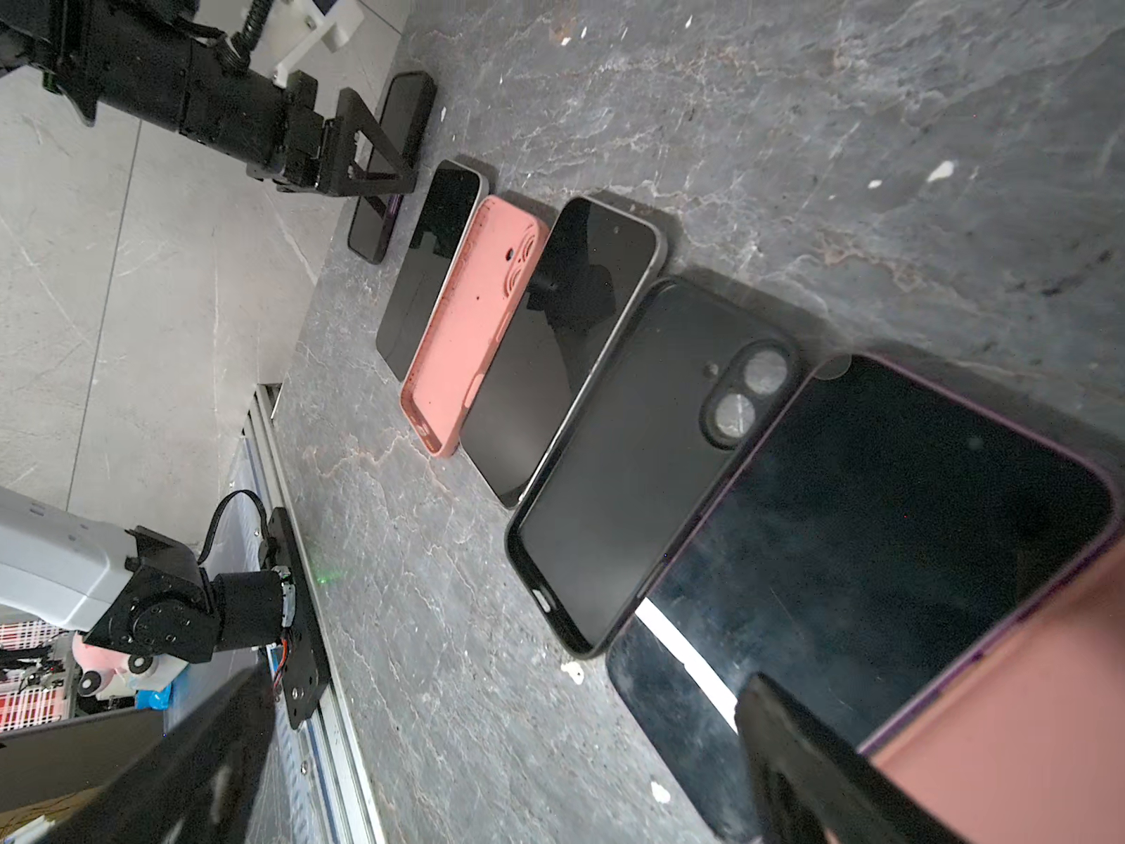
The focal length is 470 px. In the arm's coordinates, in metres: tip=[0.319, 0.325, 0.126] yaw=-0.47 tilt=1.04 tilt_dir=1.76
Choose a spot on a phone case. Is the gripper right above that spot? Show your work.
Phone case: pixel (633, 464)
Going straight down, the gripper lands at: (722, 636)
Gap right in the picture ≈ -0.029 m
Gap up in the picture ≈ 0.062 m
Picture right, in the arm's axes = (cos(yaw), sin(yaw)) = (cos(-0.47), sin(-0.47)) = (0.892, -0.453)
Picture up, in the arm's axes = (-sin(yaw), cos(yaw)) = (0.453, 0.892)
Move = gap right × picture right + gap up × picture up = -0.029 × (0.892, -0.453) + 0.062 × (0.453, 0.892) = (0.002, 0.068) m
Target = tip + move = (0.319, 0.325) + (0.002, 0.068) = (0.321, 0.393) m
Distance to move = √(0.002² + 0.068²) = 0.068 m
Lined up (within 0.02 m)? 0.068 ≥ 0.02, so no
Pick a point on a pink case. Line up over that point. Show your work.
Pink case: pixel (507, 235)
Going straight down, the gripper lands at: (722, 636)
Gap right in the picture ≈ -0.101 m
Gap up in the picture ≈ 0.206 m
Picture right, in the arm's axes = (cos(yaw), sin(yaw)) = (cos(-0.47), sin(-0.47)) = (0.892, -0.453)
Picture up, in the arm's axes = (-sin(yaw), cos(yaw)) = (0.453, 0.892)
Move = gap right × picture right + gap up × picture up = -0.101 × (0.892, -0.453) + 0.206 × (0.453, 0.892) = (0.003, 0.230) m
Target = tip + move = (0.319, 0.325) + (0.003, 0.230) = (0.322, 0.555) m
Distance to move = √(0.003² + 0.230²) = 0.230 m
Already lined up (within 0.02 m)? 0.230 ≥ 0.02, so no
